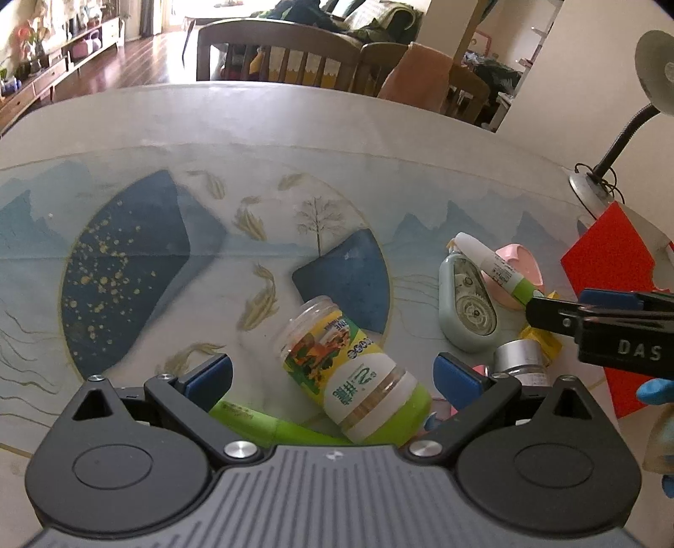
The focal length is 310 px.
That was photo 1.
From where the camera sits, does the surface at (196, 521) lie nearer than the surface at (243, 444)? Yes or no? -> yes
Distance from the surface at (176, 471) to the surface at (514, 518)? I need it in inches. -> As the crow flies, the surface at (514, 518) to the surface at (176, 471) is 2.5 inches.
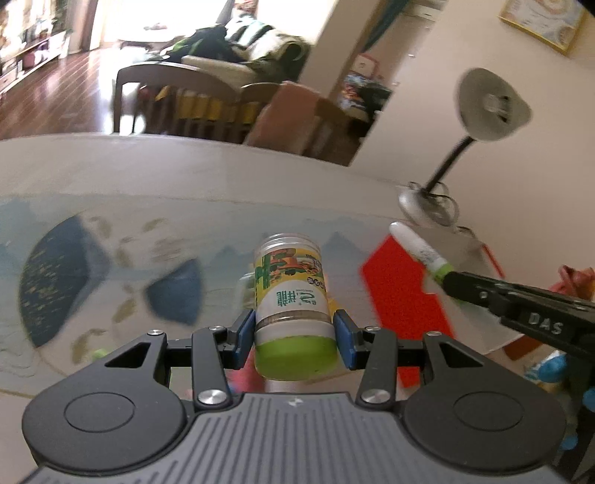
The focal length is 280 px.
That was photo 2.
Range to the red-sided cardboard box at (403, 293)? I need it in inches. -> Looking through the camera, the red-sided cardboard box at (403, 293) is about 10.9 inches away.
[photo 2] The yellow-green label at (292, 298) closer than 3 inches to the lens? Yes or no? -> no
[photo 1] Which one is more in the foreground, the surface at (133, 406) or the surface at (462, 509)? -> Out of the surface at (133, 406) and the surface at (462, 509), closest to the camera is the surface at (462, 509).
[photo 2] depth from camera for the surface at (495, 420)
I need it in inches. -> Along the camera's viewing axis, the surface at (495, 420) is 1.6 inches out.
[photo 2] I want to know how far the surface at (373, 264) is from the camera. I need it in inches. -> Along the camera's viewing axis, the surface at (373, 264) is 12.9 inches out.
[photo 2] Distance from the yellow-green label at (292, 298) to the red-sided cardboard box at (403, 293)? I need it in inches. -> The Euclidean distance from the red-sided cardboard box at (403, 293) to the yellow-green label at (292, 298) measures 7.4 inches.
